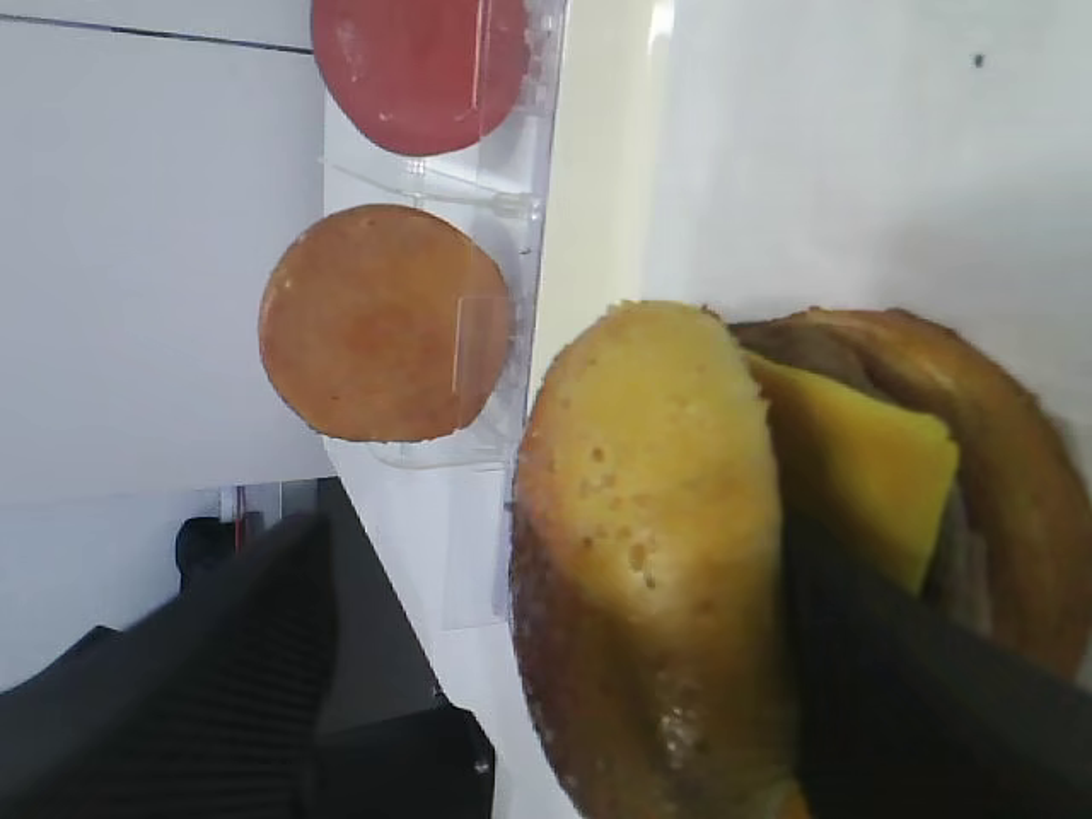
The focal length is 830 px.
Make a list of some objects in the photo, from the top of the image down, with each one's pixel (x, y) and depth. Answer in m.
red round lid: [417, 77]; 0.300 m
clear plastic container: [493, 190]; 0.344 m
brown round lid: [384, 323]; 0.315 m

